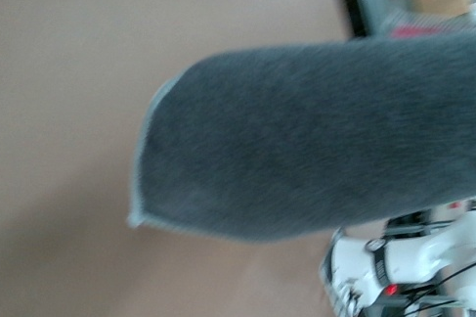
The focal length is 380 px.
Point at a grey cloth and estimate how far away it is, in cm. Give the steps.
Position in the image: (288, 141)
Opposite edges: (343, 44), (359, 222)
Apparent size = sqrt((359 - 343)^2 + (222 - 44)^2) = 179 px
Real size: about 9.6 cm
Depth = focal length * real size / apparent size = 380 * 9.6 / 179 = 20.4 cm
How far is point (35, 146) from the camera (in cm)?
42.1
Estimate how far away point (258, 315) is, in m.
0.735
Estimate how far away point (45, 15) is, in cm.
44.8
